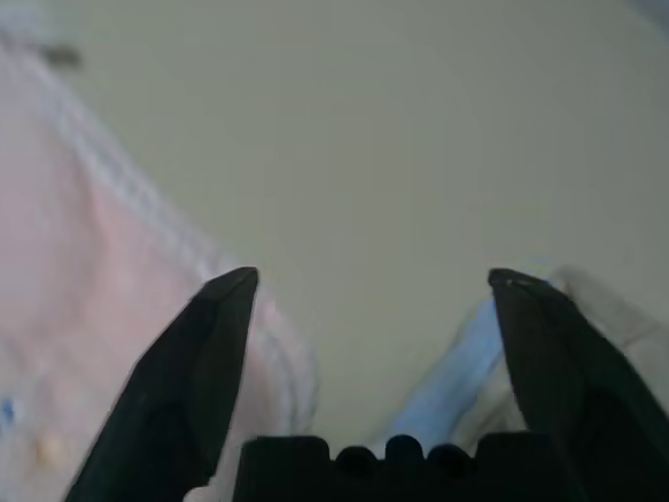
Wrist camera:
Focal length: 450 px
**Is the towel near (55, 256) or the surface at (389, 121) the nearer one? Answer in a sentence.**
Between the surface at (389, 121) and the towel near (55, 256), the nearer to the camera turns out to be the towel near (55, 256).

**Relative to the surface at (162, 460), how far back does the surface at (65, 174) sit in cm? No need to be exact. Answer in a sentence.**
The additional distance from the camera to the surface at (65, 174), beyond the surface at (162, 460), is 12 centimeters.

**What's the camera depth reading for the surface at (51, 155) in cm? No need to be exact. Answer in a sentence.**
Along the camera's viewing axis, the surface at (51, 155) is 19 centimeters out.

**Compute the depth of the surface at (7, 49) in camera coordinates. Use cm. No need to be exact. Answer in a sentence.**
The distance from the camera to the surface at (7, 49) is 21 centimeters.

**Determine whether the surface at (433, 75) is located at a distance greater than 20 centimeters from the camera. Write 1 for yes and 0 for no.**
1

**Tell me how far it is between the surface at (247, 276) and the surface at (65, 174). Use cm. No need to be exact. Answer in a sentence.**
The surface at (247, 276) and the surface at (65, 174) sit about 13 centimeters from each other.

**How far is it from the towel near (55, 256) over to the surface at (7, 49) in cm? No need to be exact. Answer in a sentence.**
The segment joining the towel near (55, 256) and the surface at (7, 49) has a length of 12 centimeters.

**Guess how far the surface at (247, 276) is from the lens. Use cm. No need to be exact. Answer in a sentence.**
Looking through the camera, the surface at (247, 276) is about 12 centimeters away.

